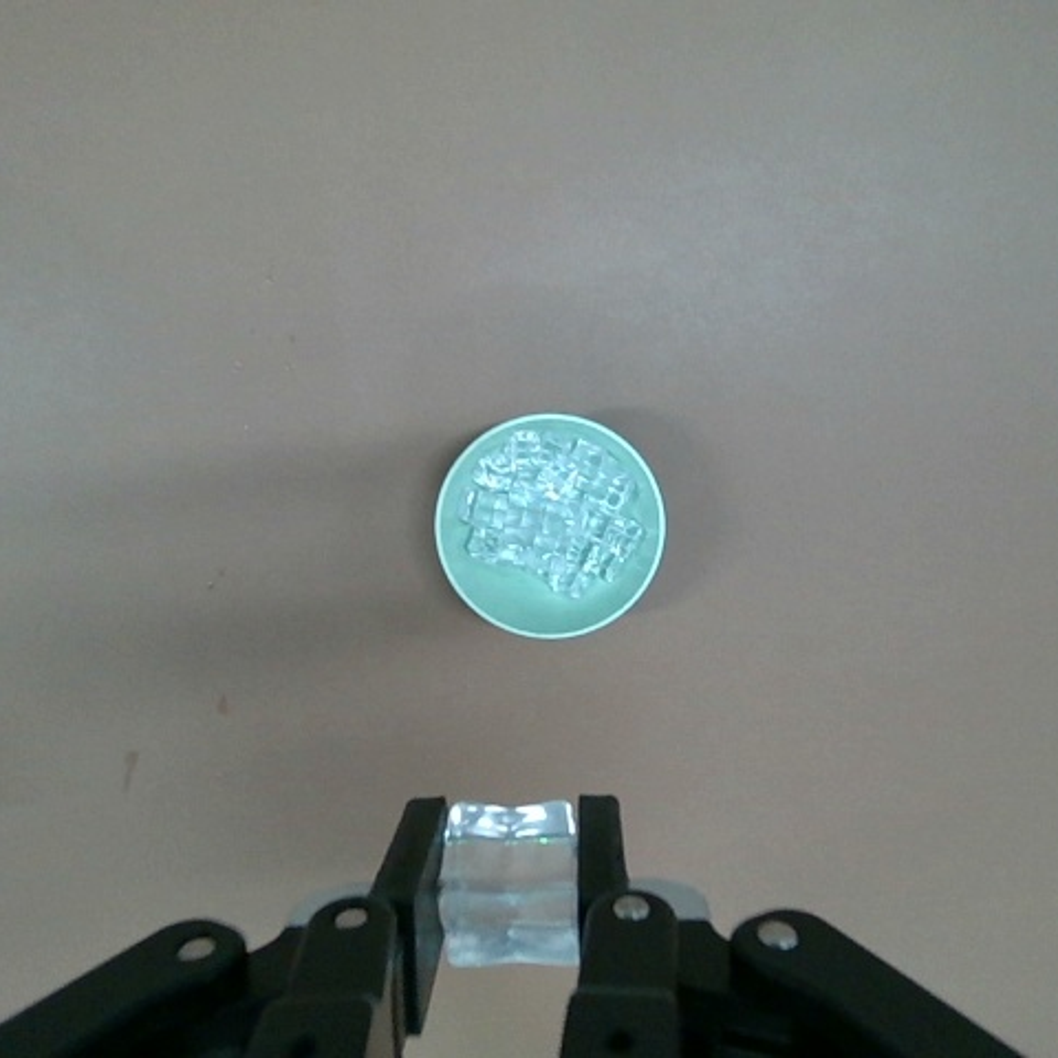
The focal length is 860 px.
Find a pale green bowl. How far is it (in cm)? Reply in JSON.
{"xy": [510, 596], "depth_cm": 53.2}
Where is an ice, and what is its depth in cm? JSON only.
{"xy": [510, 858], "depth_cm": 14.0}
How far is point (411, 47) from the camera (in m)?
0.49
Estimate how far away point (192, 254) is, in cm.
51.7
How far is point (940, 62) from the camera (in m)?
0.50
